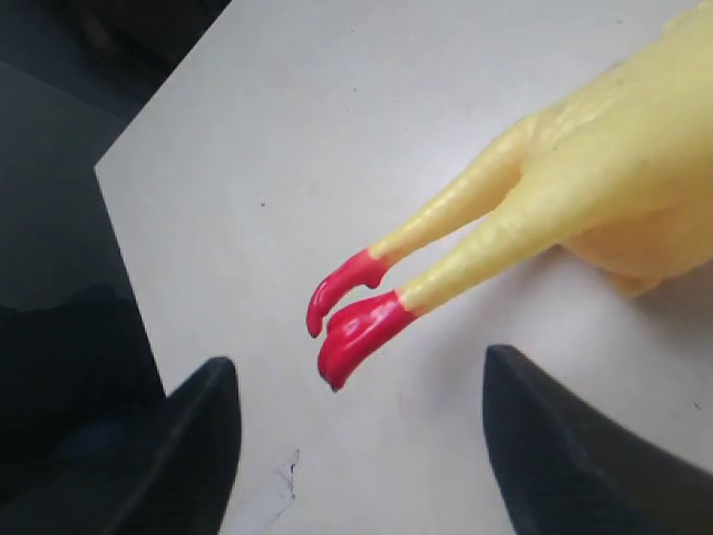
Looking at pixel [577, 50] and the whole rubber chicken at pixel [591, 178], the one further back is pixel [577, 50].
The distance from the camera to pixel [37, 279] comes out to 118.1 cm.
The nearer to the camera, of pixel [147, 62] and pixel [700, 328], is pixel [700, 328].
The z-distance from the camera to pixel [191, 383] is 10.2 cm.
When pixel [329, 191] and pixel [377, 333] are compared by distance to the camera, the closer is pixel [377, 333].
The 3D distance between pixel [37, 279] and the whole rubber chicken at pixel [591, 178] comes to 126.8 cm.
